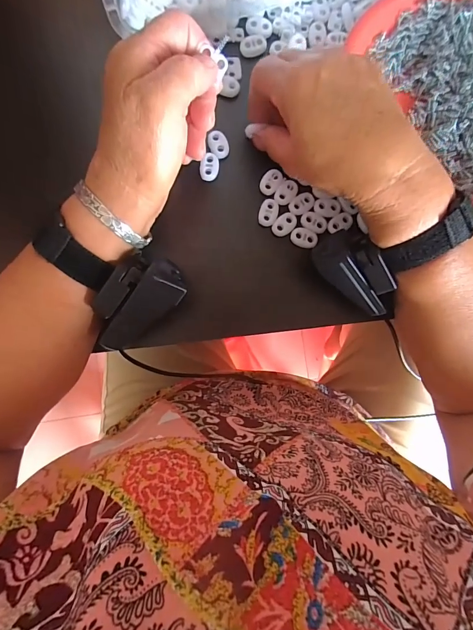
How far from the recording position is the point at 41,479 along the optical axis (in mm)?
226

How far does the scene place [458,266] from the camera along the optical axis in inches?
9.03

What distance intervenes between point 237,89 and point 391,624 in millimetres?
358

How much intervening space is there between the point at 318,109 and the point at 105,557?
0.862ft

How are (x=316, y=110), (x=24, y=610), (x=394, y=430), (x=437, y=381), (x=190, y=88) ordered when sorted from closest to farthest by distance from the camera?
(x=24, y=610) → (x=190, y=88) → (x=316, y=110) → (x=437, y=381) → (x=394, y=430)

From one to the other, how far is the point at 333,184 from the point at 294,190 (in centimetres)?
7.1

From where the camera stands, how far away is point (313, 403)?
0.341m

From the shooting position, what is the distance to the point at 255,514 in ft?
0.596

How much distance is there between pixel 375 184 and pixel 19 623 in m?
0.279

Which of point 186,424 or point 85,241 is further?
point 186,424

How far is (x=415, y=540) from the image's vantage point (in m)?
0.180

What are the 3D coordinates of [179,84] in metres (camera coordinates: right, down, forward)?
(-0.030, -0.120, 0.183)

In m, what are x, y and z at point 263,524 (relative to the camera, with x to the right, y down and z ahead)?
(0.013, 0.106, 0.178)

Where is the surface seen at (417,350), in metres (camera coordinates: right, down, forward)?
(0.145, 0.028, 0.281)

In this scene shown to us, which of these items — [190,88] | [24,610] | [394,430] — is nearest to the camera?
[24,610]

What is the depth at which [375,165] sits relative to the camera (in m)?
0.210

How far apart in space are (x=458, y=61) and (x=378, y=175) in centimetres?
17.7

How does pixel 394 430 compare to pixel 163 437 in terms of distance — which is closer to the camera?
pixel 163 437

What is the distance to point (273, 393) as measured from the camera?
0.345 metres

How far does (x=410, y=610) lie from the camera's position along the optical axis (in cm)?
15.8

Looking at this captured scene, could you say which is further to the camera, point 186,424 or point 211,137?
point 211,137

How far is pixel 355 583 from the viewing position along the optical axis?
6.66 inches

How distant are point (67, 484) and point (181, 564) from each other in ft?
0.355
